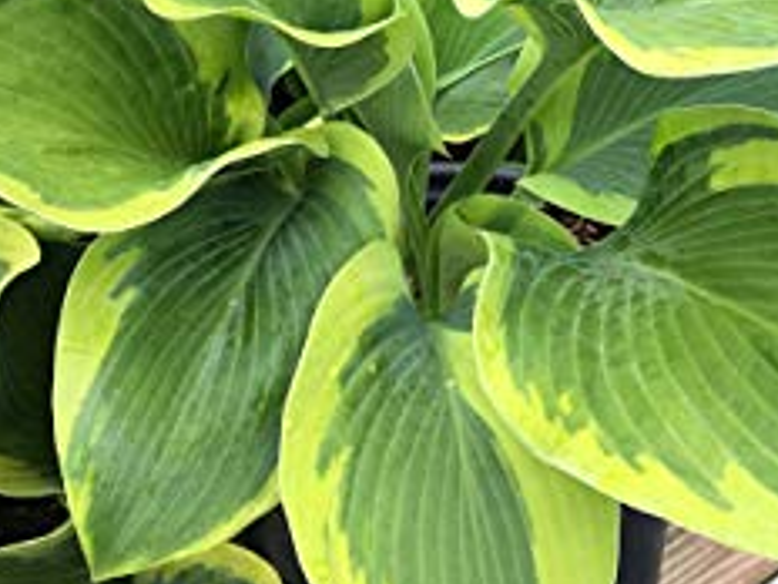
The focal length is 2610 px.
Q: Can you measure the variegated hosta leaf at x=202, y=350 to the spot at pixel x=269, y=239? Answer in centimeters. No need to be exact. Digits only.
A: 5
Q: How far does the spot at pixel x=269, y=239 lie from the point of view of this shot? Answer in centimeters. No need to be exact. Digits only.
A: 95
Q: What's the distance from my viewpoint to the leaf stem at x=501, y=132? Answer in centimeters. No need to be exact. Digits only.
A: 101
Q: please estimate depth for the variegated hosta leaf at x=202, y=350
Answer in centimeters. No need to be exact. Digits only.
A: 92
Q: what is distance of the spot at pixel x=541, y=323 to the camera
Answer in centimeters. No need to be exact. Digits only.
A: 89
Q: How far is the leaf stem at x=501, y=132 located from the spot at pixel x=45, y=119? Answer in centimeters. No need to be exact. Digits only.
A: 20
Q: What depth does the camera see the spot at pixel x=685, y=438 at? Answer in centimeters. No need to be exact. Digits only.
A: 86
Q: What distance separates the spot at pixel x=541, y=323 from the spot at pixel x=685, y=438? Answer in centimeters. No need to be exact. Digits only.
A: 7
